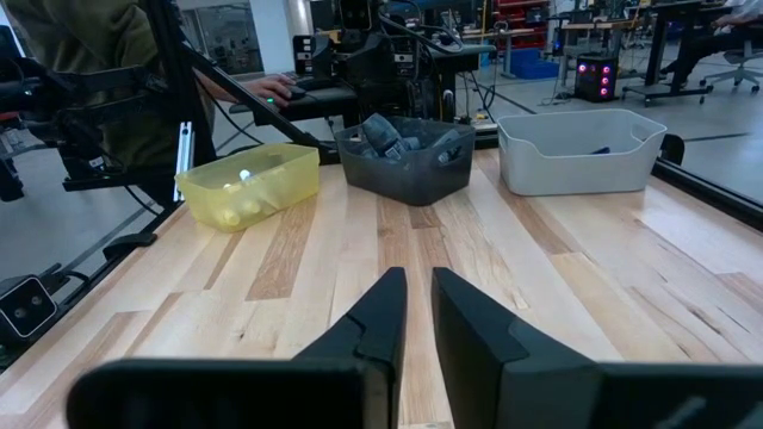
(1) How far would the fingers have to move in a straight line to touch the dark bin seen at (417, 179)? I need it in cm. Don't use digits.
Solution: Forty-one centimetres.
